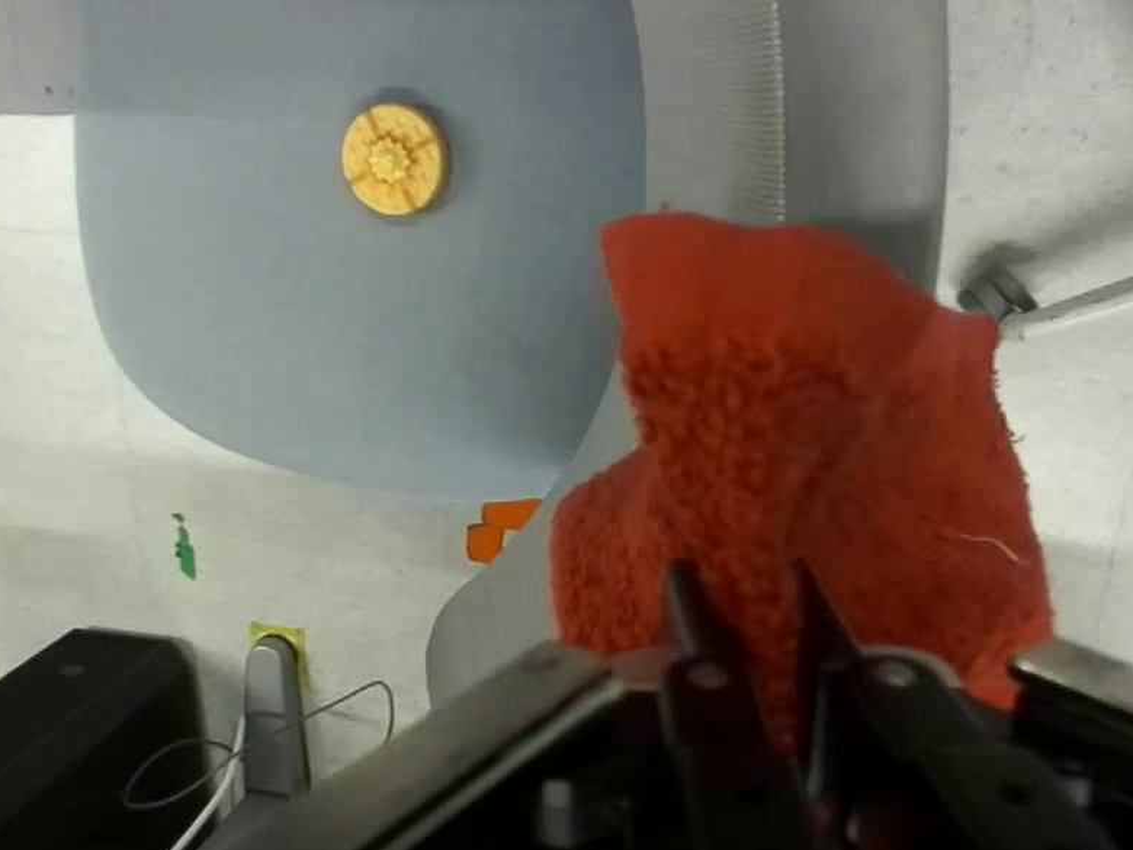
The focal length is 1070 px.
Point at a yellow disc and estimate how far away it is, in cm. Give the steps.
Location: (394, 162)
Opposite edges: (395, 103), (395, 215)
Span in pixels = 215 - 103 = 112 px
Physical span ~ 7.1 cm
Distance from the camera = focal length * physical span / span in pixels = 1070 * 7.1 / 112 = 67.8 cm
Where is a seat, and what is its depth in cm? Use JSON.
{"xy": [260, 336], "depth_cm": 79.4}
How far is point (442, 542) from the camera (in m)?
1.333
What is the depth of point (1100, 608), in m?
1.156
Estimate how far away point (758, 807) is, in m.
0.096
